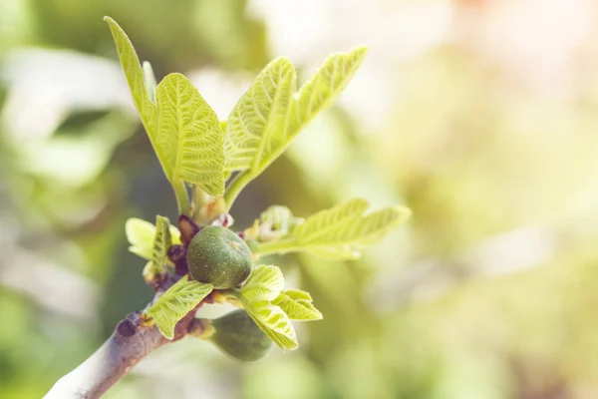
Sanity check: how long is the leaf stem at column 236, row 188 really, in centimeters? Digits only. 1.6
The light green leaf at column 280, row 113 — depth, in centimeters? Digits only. 34.2
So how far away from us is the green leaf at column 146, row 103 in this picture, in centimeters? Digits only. 31.5
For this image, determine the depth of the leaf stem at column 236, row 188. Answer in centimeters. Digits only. 34.7
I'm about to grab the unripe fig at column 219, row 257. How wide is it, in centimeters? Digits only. 2.1
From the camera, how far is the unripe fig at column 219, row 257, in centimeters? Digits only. 29.9
